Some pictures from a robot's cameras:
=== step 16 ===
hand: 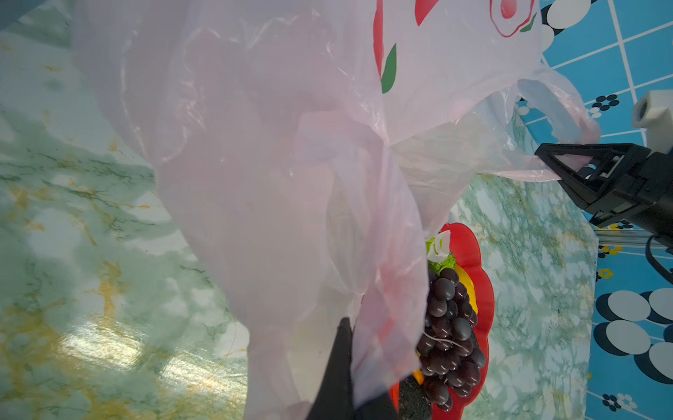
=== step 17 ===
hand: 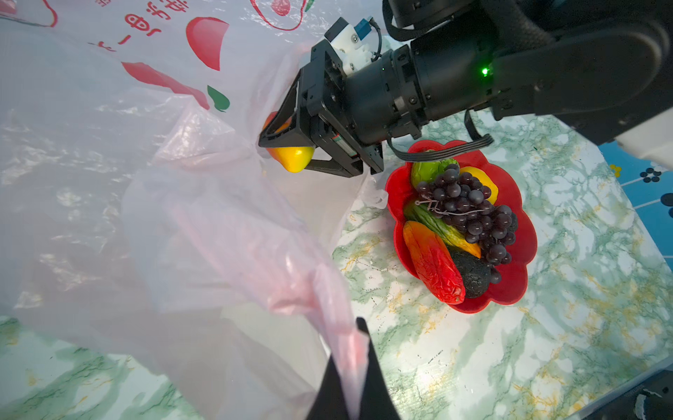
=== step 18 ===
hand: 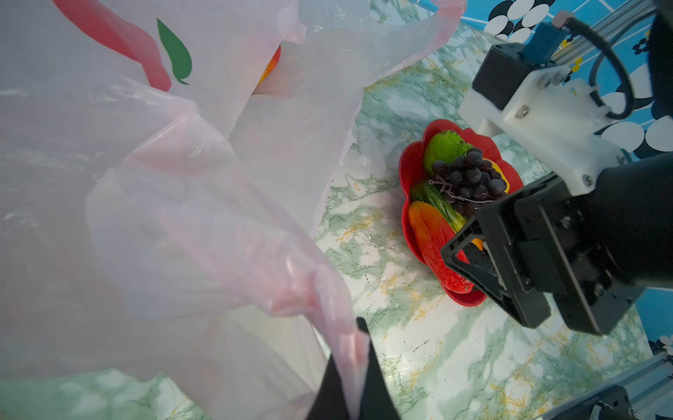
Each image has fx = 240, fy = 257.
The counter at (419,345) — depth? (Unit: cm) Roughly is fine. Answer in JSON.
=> {"result_cm": 31}
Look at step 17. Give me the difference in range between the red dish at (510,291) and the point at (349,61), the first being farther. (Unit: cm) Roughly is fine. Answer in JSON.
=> {"result_cm": 13}
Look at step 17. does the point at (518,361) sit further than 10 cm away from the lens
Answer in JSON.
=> {"result": true}
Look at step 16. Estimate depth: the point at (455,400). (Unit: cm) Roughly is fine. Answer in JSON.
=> {"result_cm": 29}
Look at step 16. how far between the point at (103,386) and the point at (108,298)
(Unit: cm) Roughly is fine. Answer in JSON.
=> {"result_cm": 6}
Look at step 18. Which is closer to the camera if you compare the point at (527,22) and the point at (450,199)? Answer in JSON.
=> {"result": "point at (450,199)"}
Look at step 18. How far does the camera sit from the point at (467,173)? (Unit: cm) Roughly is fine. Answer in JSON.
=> {"result_cm": 29}
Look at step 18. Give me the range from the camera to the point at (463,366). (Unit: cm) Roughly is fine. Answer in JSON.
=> {"result_cm": 32}
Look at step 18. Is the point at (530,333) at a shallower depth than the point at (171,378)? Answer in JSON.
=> {"result": false}
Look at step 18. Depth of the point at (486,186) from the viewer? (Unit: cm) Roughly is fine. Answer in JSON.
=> {"result_cm": 29}
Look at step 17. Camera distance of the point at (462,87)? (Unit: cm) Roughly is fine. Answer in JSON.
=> {"result_cm": 15}
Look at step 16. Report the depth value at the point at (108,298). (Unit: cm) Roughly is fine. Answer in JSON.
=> {"result_cm": 18}
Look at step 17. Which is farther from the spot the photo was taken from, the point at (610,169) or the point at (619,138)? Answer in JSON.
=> {"result": "point at (610,169)"}
